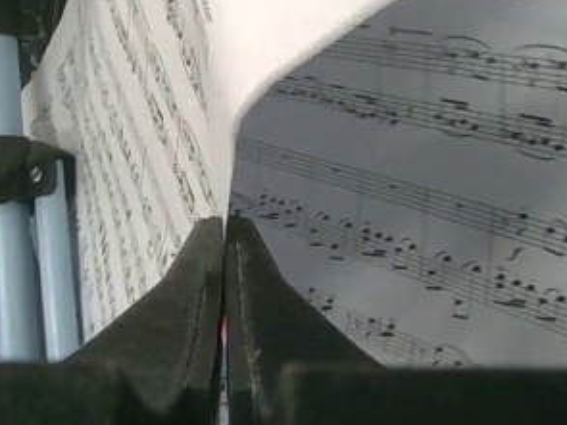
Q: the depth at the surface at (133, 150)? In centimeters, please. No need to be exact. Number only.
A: 28
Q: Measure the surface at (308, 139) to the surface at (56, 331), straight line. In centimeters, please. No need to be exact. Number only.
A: 14
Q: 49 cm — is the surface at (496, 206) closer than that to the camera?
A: Yes.
